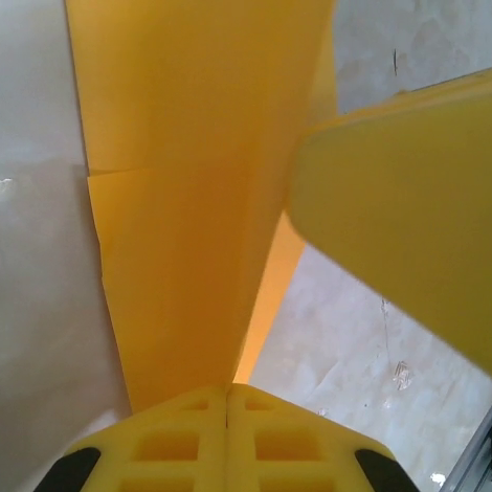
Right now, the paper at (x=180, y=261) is 38 mm from the gripper tips.
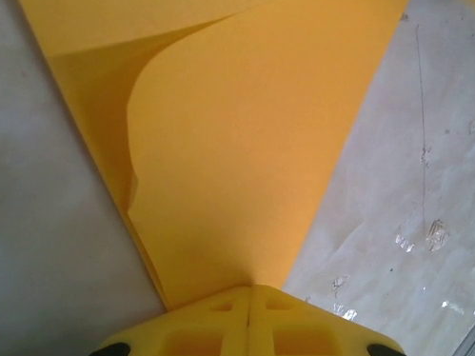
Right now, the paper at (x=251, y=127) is 45 mm from the gripper tips.
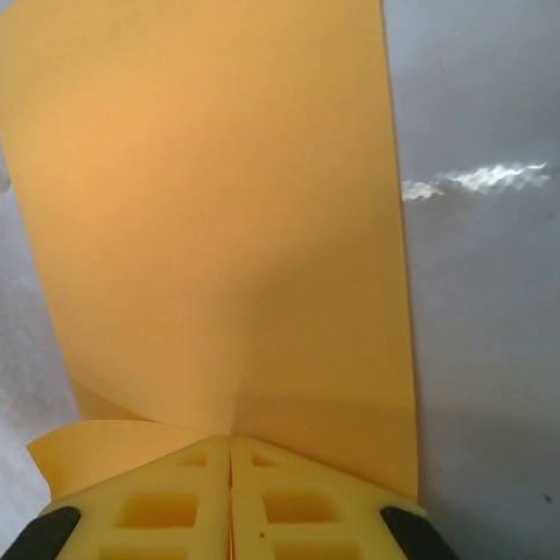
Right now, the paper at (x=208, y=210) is 50 mm from the gripper tips.
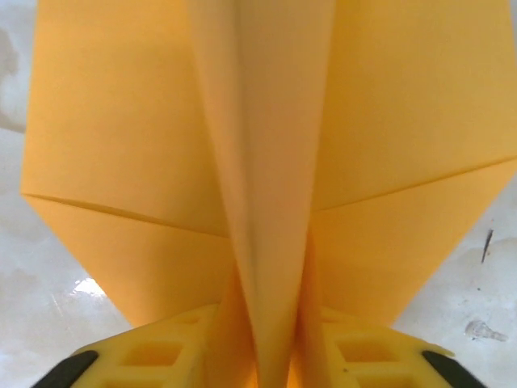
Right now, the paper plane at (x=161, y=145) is 56 mm from the gripper tips.
